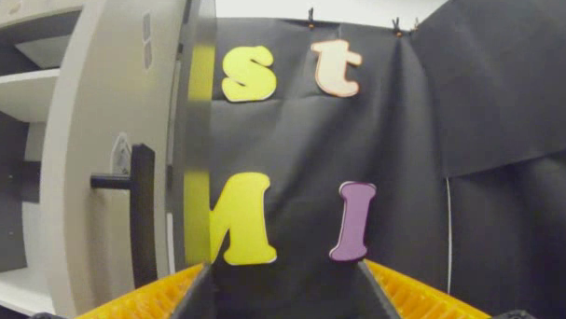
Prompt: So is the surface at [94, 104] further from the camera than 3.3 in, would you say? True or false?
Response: true

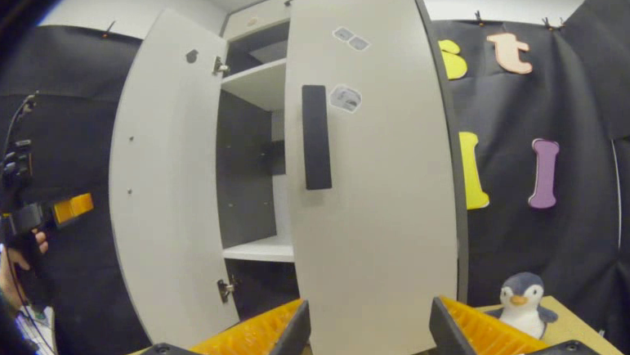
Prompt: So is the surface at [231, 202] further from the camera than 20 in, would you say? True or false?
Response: true

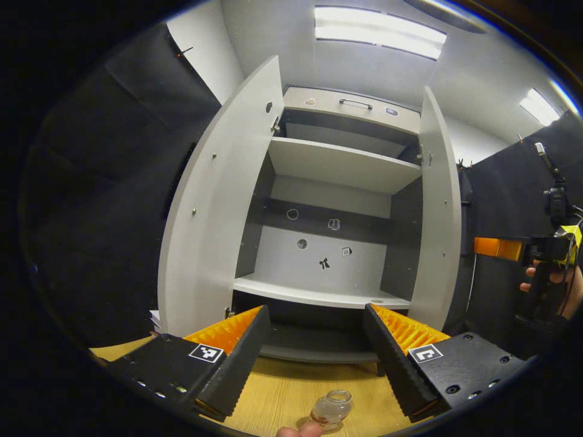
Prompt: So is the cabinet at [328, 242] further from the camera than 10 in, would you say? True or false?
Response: true

